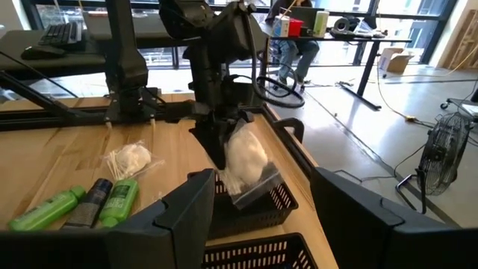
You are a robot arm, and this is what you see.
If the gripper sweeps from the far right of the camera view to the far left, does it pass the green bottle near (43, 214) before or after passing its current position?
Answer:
After.
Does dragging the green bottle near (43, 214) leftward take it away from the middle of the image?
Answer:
Yes.
